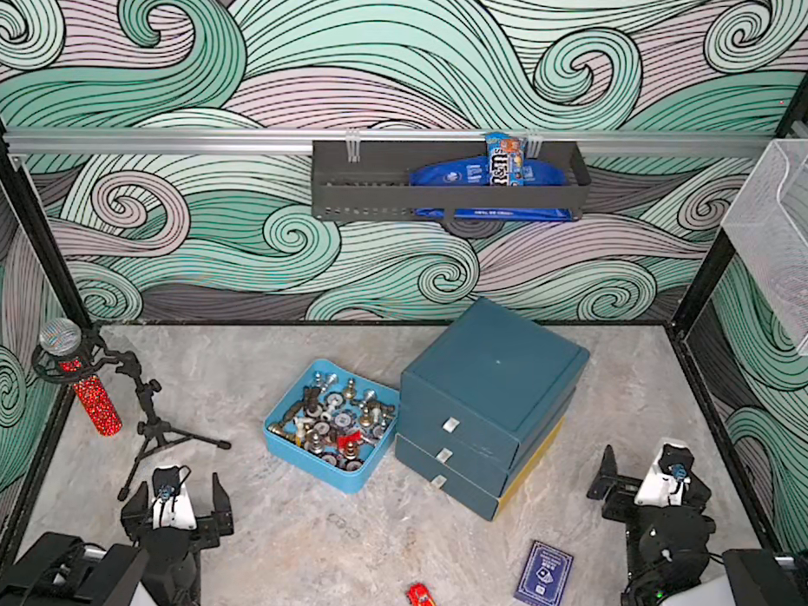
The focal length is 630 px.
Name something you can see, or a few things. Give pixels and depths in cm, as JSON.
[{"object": "blue playing card box", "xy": [544, 574], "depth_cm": 89.0}, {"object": "blue snack packet", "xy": [460, 169], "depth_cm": 94.9}]
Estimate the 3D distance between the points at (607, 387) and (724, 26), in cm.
57.1
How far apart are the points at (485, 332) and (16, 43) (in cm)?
77.6
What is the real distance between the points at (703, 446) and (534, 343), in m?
0.397
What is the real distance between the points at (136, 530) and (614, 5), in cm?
93.2
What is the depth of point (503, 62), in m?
0.900
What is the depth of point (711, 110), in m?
0.950
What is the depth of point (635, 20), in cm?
85.9
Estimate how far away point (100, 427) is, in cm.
98.1
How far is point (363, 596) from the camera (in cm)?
89.2
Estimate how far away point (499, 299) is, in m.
1.204
